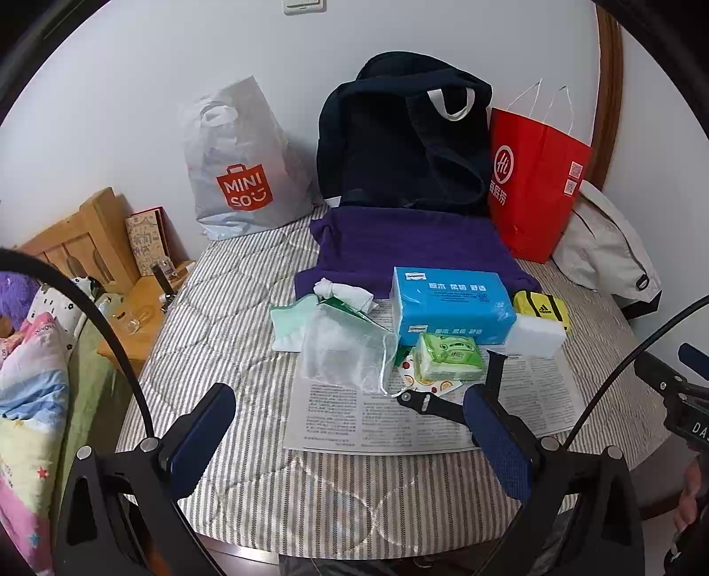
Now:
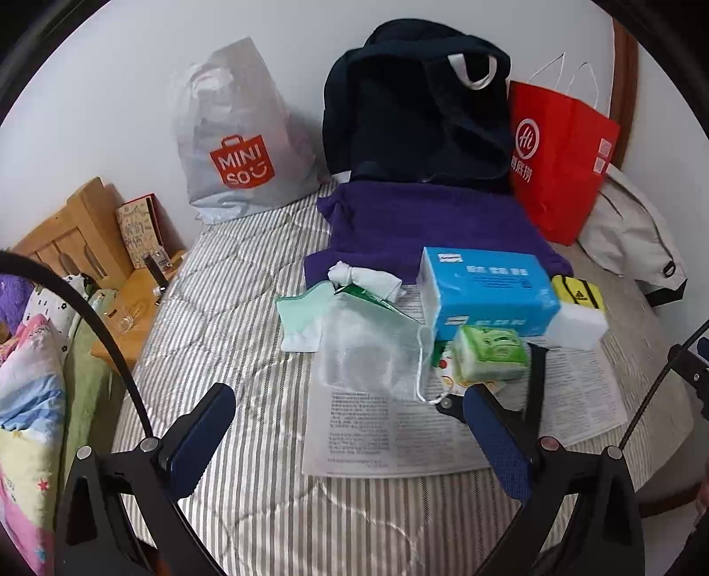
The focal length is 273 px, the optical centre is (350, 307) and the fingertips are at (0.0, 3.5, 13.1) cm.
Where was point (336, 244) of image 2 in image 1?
[322, 264]
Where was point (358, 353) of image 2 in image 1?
[334, 354]
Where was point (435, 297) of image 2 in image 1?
[399, 308]
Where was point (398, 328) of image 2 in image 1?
[369, 334]
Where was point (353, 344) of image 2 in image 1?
[330, 346]
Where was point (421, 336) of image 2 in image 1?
[386, 341]
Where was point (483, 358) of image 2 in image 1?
[438, 360]
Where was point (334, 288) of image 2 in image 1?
[318, 300]
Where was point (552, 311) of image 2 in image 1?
[508, 322]
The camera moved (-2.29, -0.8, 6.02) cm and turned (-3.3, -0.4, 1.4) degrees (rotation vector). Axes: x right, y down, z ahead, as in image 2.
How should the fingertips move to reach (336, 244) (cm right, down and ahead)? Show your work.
Match in image 1: (322, 264)
Lens distortion: small
Without the rotation = (322, 264) rotated by (3.3, 0.4, -1.4) degrees = (322, 248)
Disparity in x = 322 − 336 = -14 px
Pixels from centre = 322 − 350 = -28 px
Depth = (focal length × move right − pixels from centre × move ahead) / disparity = (273 × (-2.29) − (-28) × 6.02) / (-14) = (-625.17 − (-168.56)) / (-14) = -456.61 / (-14) = 32.6 cm
Right of the camera ≈ -1.7 cm
Down from the camera ≈ -7.7 cm
From the fingertips = (right, down, depth) − fingertips = (-1.7, -7.7, 32.6) − (0.0, 3.5, 13.1) = (-1.7, -11.2, 19.5) cm
Between the fingers? no
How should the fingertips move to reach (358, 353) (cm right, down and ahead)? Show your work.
Match in image 1: (334, 354)
Lens distortion: small
Without the rotation = (334, 354) rotated by (3.3, 0.4, -1.4) degrees = (337, 338)
Disparity in x = 337 − 358 = -21 px
Pixels from centre = 337 − 350 = -13 px
Depth = (focal length × move right − pixels from centre × move ahead) / disparity = (273 × (-2.29) − (-13) × 6.02) / (-21) = (-625.17 − (-78.26)) / (-21) = -546.91 / (-21) = 26.0 cm
Right of the camera = (x − centre x) × depth / focal length = (358 − 350) × 26.0 / 273 = 0.8 cm
Down from the camera = (y − centre y) × depth / focal length = (353 − 307) × 26.0 / 273 = 4.4 cm
From the fingertips = (right, down, depth) − fingertips = (0.8, 4.4, 26.0) − (0.0, 3.5, 13.1) = (0.8, 0.9, 12.9) cm
Between the fingers? no
